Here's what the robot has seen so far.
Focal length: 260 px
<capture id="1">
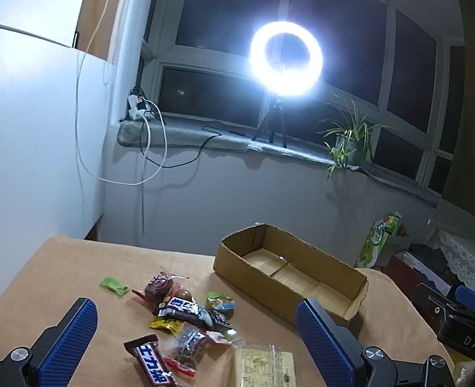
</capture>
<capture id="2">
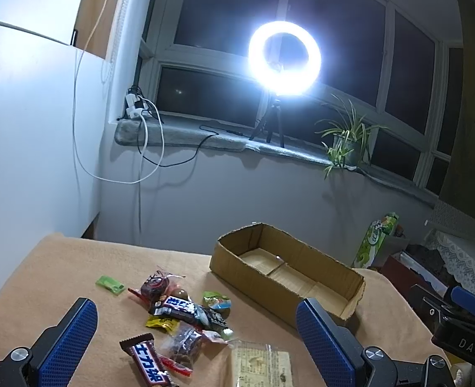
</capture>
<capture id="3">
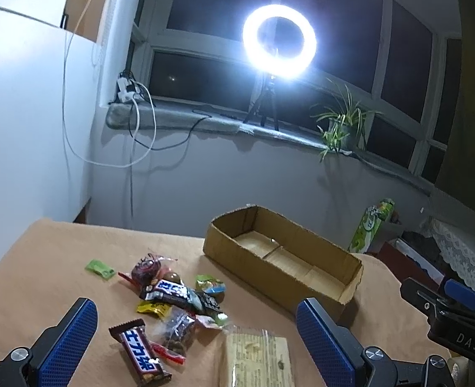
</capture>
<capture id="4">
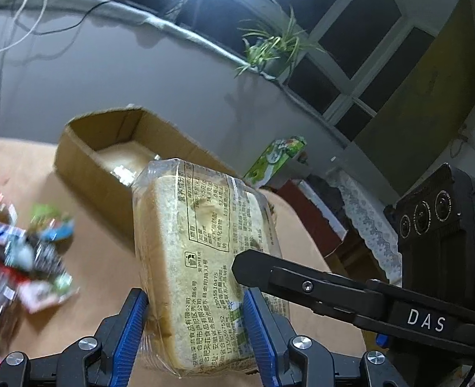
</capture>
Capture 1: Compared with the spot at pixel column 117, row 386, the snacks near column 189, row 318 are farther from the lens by 11.6 centimetres.
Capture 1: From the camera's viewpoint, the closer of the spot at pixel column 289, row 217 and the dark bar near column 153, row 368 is the dark bar near column 153, row 368.
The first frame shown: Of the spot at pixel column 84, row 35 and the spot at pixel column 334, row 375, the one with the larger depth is the spot at pixel column 84, row 35.
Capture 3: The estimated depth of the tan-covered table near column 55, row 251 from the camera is 32.6 centimetres.
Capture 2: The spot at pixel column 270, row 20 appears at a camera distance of 137.6 centimetres.
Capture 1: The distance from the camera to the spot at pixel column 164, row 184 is 83.2 centimetres.
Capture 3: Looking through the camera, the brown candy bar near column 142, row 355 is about 20.3 centimetres away.
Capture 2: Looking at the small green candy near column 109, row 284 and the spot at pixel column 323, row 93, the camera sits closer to the small green candy near column 109, row 284.
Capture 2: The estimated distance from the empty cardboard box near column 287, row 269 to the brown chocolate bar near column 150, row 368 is 35.4 centimetres.
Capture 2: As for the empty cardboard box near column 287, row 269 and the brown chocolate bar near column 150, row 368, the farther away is the empty cardboard box.
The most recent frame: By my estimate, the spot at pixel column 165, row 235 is 10.4 centimetres from the camera.
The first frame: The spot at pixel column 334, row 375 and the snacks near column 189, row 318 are 28.1 centimetres apart.
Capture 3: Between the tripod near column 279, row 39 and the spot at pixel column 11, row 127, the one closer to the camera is the spot at pixel column 11, row 127.
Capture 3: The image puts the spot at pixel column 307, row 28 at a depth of 77.0 centimetres.
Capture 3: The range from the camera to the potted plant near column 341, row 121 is 85.3 centimetres.
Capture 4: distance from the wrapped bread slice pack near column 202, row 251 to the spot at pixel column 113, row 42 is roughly 64.9 centimetres
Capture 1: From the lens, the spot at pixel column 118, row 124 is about 74.3 centimetres away.
